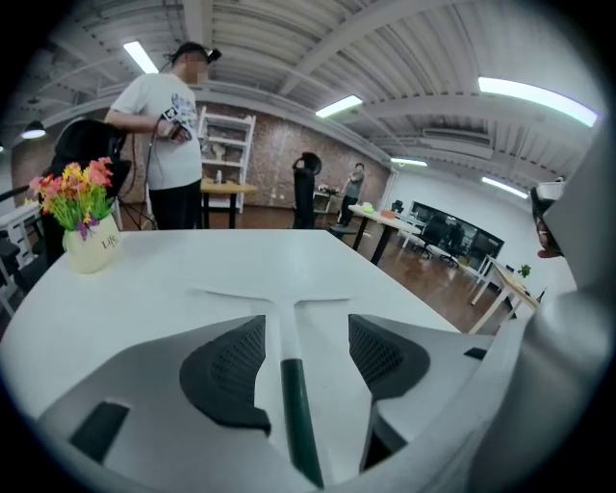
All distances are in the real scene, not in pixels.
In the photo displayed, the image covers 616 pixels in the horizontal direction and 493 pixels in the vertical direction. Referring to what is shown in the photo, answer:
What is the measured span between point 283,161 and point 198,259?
3.905 metres

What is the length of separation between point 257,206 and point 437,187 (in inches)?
244.48

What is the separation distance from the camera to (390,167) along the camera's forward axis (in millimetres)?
4979

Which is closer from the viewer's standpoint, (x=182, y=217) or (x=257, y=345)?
(x=257, y=345)

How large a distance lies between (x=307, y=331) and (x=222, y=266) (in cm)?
19.9

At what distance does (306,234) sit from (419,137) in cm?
439.9

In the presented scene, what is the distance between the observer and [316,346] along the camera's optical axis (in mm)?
161

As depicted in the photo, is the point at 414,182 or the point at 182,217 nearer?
the point at 182,217

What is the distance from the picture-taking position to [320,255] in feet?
1.258

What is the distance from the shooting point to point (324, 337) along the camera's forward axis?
0.175 metres

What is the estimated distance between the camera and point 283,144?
3.232 m

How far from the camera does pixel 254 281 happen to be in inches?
9.64

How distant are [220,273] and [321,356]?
21.4 centimetres

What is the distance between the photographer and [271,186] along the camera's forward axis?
3.624m

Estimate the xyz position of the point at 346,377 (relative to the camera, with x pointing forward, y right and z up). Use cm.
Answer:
(12.7, 4.3, -15.0)

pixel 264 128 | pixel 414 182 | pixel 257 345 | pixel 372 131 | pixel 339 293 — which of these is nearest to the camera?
pixel 257 345

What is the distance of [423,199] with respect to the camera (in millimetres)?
4561

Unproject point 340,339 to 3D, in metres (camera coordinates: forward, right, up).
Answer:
(0.175, 0.044, -0.129)

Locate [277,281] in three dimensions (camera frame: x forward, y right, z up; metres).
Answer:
(0.259, -0.055, -0.067)

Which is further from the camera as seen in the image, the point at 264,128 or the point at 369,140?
the point at 369,140

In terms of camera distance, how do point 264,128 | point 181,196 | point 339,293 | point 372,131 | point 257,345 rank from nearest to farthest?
1. point 257,345
2. point 339,293
3. point 181,196
4. point 264,128
5. point 372,131

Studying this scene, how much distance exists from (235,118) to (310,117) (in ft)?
6.681

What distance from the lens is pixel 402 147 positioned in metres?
3.642
